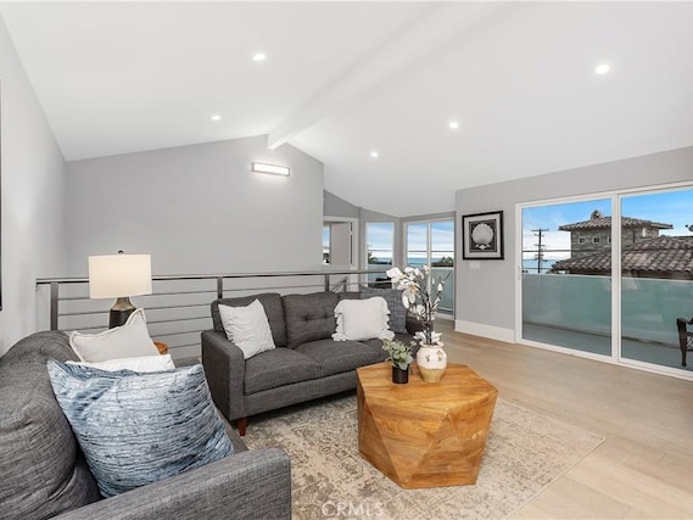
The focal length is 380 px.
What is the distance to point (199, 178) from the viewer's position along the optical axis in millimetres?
4930

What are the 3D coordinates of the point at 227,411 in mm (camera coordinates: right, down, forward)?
(-771, 981, 2497)

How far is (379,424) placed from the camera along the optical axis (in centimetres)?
197

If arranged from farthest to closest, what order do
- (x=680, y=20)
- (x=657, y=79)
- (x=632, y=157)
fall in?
(x=632, y=157) → (x=657, y=79) → (x=680, y=20)

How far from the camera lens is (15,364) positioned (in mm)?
1385

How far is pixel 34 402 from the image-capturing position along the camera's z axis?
1.03 metres

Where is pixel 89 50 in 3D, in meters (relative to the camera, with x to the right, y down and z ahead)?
(-1.43, -1.17, 2.17)

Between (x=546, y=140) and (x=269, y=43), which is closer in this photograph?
(x=269, y=43)

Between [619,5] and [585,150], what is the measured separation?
1.94 meters

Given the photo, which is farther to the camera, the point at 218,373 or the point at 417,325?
the point at 417,325

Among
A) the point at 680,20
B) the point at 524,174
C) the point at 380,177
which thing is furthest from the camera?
the point at 380,177

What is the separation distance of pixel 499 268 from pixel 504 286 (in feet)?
0.85

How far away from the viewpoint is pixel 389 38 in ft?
9.03

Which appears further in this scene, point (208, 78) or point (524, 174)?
point (524, 174)

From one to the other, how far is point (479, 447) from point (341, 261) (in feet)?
19.6

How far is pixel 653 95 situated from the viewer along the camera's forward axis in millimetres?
2946

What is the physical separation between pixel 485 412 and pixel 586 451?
0.86 m

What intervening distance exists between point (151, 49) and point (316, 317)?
228 cm

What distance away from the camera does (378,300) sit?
11.5 ft

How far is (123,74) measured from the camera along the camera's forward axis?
2.56 metres

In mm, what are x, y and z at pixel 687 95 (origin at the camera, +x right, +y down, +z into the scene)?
(2680, -1291, 2867)

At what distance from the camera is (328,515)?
5.78 feet

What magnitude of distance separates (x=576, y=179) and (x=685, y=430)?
2.77 meters
